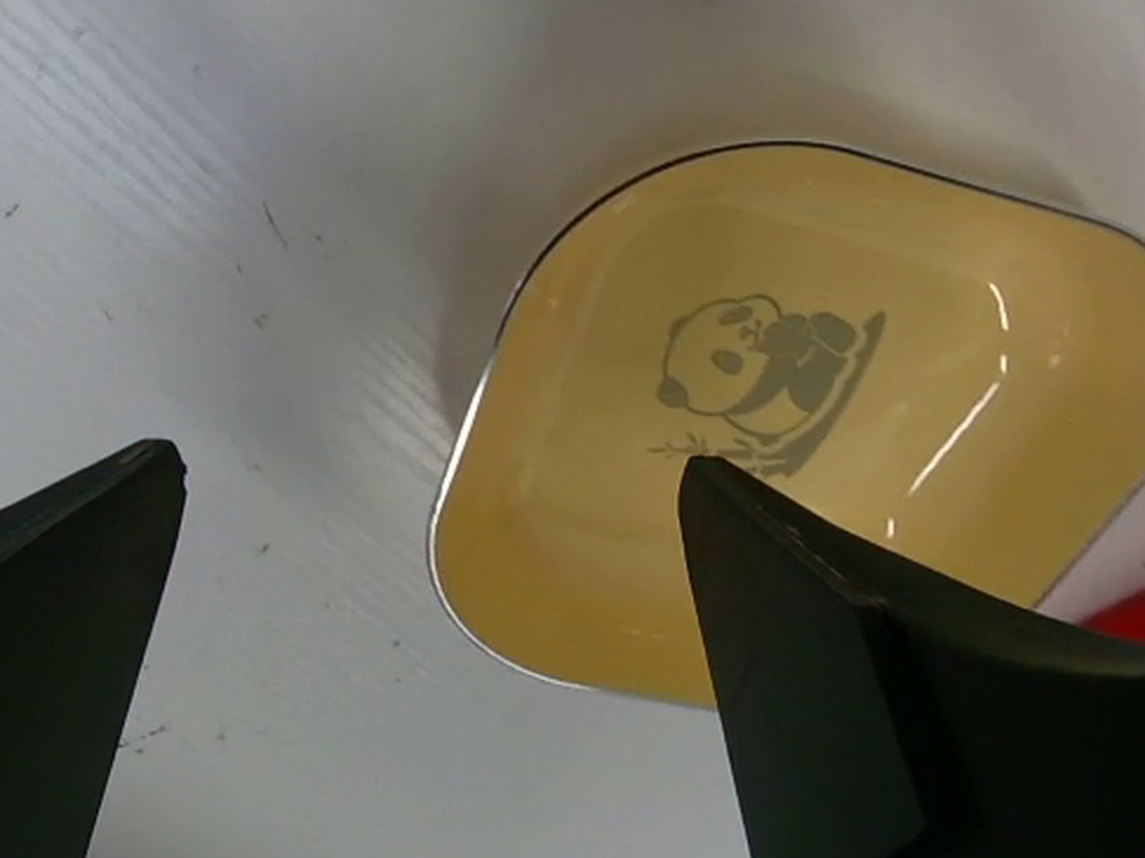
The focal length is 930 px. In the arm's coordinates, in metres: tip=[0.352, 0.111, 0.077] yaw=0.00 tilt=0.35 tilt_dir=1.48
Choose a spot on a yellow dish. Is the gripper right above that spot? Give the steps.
Yellow dish: at (819, 400)
Where the gripper would land: (428, 284)
Gap right in the image: about 0.093 m
Gap up in the image: about -0.031 m
Image right, in the arm's axes = (cos(yaw), sin(yaw)) = (cos(0.00), sin(0.00)) = (1.000, 0.000)
Image up, in the arm's axes = (-sin(yaw), cos(yaw)) = (0.000, 1.000)
Move = gap right * image right + gap up * image up = 0.093 * (1.000, 0.000) + (-0.031) * (0.000, 1.000) = (0.093, -0.031) m
New position = tip + move = (0.352, 0.111) + (0.093, -0.031) = (0.445, 0.080) m
Length of the move = sqrt(0.093^2 + (-0.031)^2) = 0.098 m
Lined up (within 0.02 m)? 0.098 >= 0.02, so no
